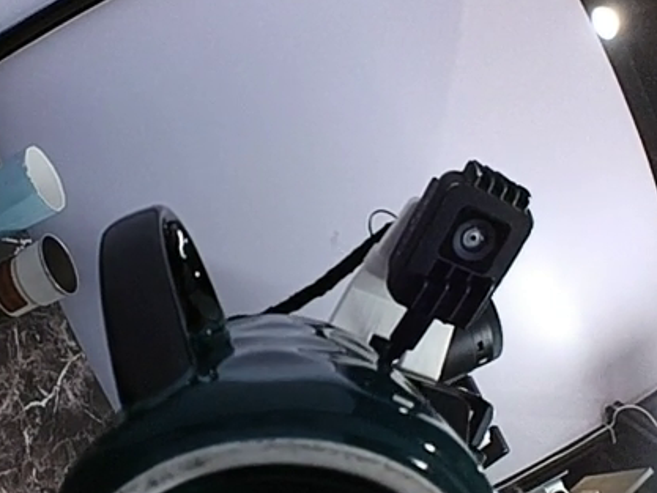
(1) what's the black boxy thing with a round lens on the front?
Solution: it looks like a small camera in a black housing.
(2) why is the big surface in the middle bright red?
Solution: it's not red, it's a pale whitish surface.
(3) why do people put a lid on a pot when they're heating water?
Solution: it traps heat so the water boils faster.
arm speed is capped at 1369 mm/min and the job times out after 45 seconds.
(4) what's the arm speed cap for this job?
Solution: 1369 mm/min
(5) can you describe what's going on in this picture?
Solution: a shiny dark green rounded object with a handle fills the bottom of the view, with some black gear including a lens behind it. a couple of cups sit off to the left near a dark veined marble-look surface. most of the background is a plain pale surface with bright light on it.
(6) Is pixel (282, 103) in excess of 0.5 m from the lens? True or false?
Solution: True.
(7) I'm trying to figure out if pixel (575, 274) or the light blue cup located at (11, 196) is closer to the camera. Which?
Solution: The light blue cup located at (11, 196).
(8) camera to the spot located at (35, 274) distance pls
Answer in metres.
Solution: 0.525 m.
